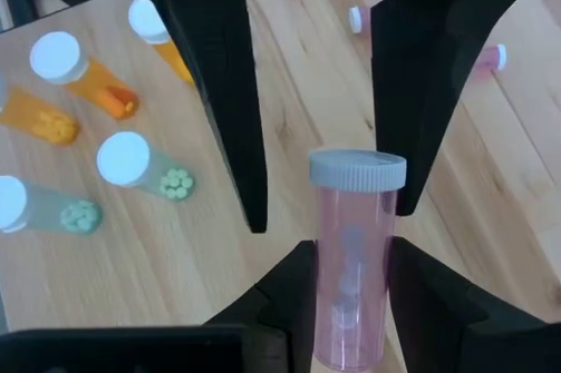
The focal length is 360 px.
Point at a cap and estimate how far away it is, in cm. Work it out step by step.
Position in the image: (1, 207)
Edge pixels: (0, 176), (0, 229)
Span in pixels = 229 - 176 = 53 px
Actual span ≈ 2.6 cm
Depth = focal length · actual span / span in pixels = 360 · 2.6 / 53 = 17.7 cm
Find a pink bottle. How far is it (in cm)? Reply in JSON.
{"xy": [358, 177], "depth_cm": 8.6}
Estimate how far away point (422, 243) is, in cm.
36.0
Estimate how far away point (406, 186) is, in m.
0.10
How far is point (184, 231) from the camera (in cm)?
22.4
